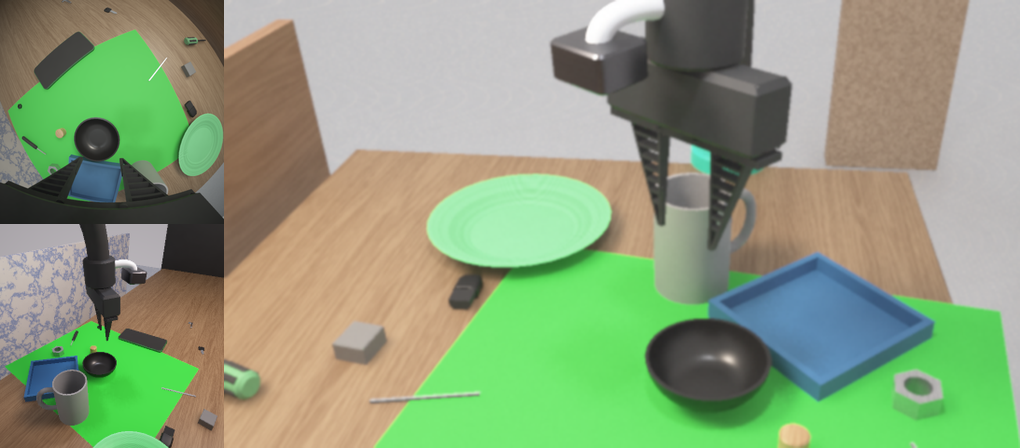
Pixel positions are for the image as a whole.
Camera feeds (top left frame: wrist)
How far would my fingertips travel in a straight line to get to the cylinder? Roughly is fine. Say it as you would aloud.
Fifteen centimetres.

distance from fingertips to the nut at 53,166? Roughly is fine. Say it as you would aloud.
Nineteen centimetres.

Calculate the end-effector-frame translation, excluding approach, that aligns the gripper with the plug. Roughly is fine. Say it as you would aloud.
Right twenty-one centimetres; up five centimetres.

